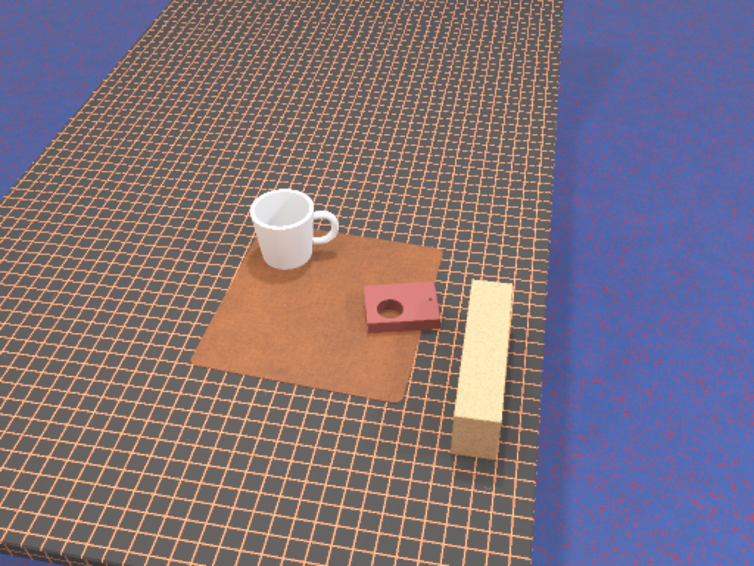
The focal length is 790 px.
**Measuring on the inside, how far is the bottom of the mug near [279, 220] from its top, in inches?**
2.7 inches

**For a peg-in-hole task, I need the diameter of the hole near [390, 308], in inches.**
1.3 inches

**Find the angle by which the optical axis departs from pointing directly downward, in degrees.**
46 deg

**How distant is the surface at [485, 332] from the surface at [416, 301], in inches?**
5.2 inches

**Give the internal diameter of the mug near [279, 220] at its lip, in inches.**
2.9 inches

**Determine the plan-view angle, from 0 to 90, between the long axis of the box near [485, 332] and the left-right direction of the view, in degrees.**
80 deg

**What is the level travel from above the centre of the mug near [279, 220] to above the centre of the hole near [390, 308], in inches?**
7.5 inches

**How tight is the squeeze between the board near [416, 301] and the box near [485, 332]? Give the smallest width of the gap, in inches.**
1.3 inches

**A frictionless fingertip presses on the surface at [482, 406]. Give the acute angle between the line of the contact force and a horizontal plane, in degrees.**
90 deg

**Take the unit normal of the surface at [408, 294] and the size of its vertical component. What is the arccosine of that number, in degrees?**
0 deg

